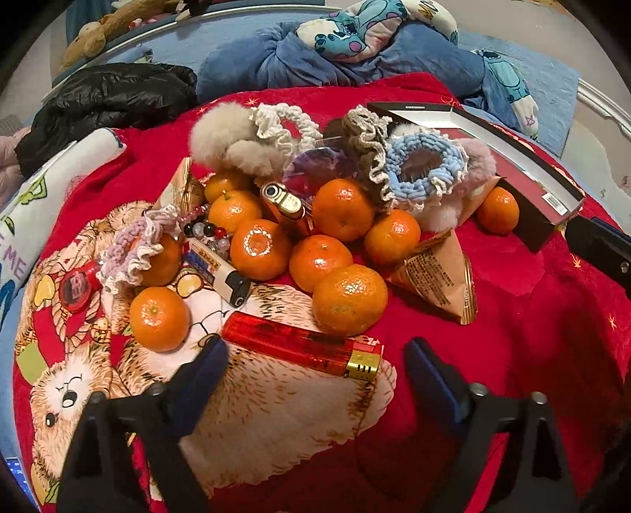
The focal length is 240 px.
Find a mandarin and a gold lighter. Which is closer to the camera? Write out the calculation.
Mandarin: at (342, 210), depth ≈ 13.5 cm
Gold lighter: at (288, 209), depth ≈ 10.3 cm
Depths: 10.3 < 13.5
Closer to the camera: gold lighter
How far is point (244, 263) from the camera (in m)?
0.139
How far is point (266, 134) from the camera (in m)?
0.135
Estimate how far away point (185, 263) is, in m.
0.156
